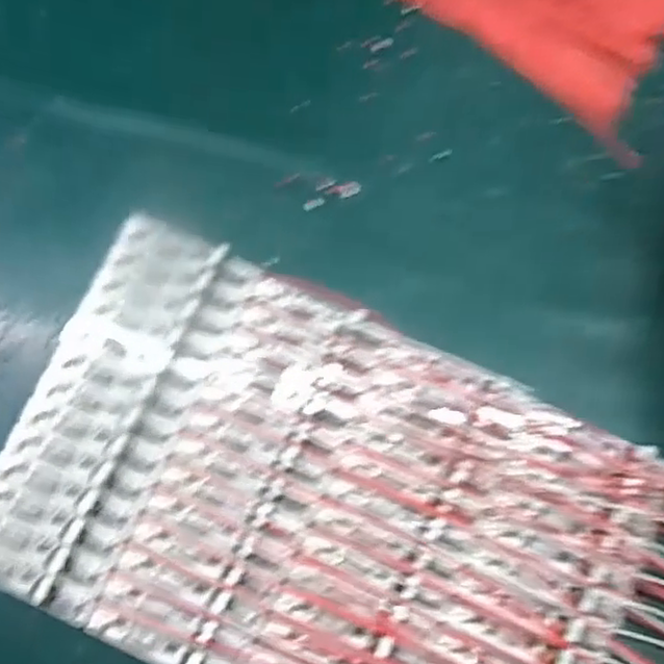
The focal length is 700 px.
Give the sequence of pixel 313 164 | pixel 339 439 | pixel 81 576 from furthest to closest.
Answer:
pixel 313 164
pixel 339 439
pixel 81 576

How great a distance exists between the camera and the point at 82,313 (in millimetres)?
343

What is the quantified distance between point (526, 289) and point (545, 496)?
12.2 cm

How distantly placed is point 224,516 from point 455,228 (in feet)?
0.68

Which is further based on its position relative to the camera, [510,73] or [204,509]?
[510,73]

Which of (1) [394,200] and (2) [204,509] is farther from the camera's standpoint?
(1) [394,200]

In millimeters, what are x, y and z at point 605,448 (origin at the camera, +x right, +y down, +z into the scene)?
(132, 61, 367)

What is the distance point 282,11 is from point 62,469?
10.79 inches

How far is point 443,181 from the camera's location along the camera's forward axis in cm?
41.6

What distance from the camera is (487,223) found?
1.369 ft

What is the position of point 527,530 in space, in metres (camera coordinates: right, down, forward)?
(0.091, 0.097, 0.342)

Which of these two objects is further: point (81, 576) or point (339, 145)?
point (339, 145)

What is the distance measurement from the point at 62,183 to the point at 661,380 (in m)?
0.34

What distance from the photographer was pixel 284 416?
1.119ft

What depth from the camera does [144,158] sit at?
0.37m

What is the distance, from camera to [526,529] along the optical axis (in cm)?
34.1

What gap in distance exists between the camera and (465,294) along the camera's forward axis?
41.9 centimetres

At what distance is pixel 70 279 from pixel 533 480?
0.831 feet

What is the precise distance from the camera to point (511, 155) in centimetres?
41.9

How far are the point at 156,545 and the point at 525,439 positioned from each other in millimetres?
189

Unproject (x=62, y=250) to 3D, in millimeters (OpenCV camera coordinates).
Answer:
(-140, -41, 356)

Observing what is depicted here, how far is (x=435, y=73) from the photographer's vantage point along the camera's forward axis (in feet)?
1.38

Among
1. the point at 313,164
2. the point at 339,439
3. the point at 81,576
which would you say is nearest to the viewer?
the point at 81,576
